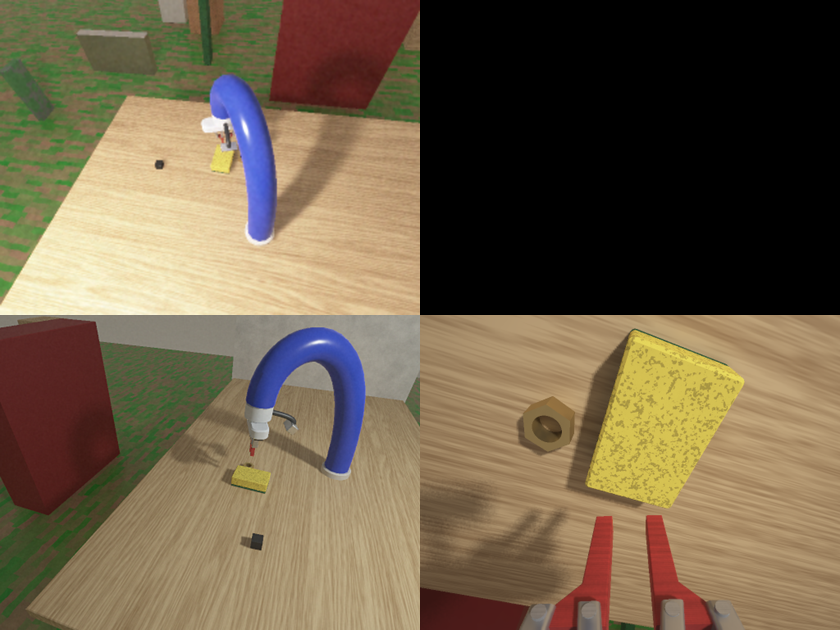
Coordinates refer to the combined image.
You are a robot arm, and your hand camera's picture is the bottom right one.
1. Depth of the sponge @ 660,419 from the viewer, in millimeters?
156 millimeters.
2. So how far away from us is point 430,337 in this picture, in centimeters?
16.4 centimeters.
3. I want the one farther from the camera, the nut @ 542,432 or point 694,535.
Point 694,535.
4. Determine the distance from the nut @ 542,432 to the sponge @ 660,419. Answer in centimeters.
9.2 centimeters.
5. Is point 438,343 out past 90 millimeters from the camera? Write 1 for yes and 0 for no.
1
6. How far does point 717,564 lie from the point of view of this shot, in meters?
0.294 meters.
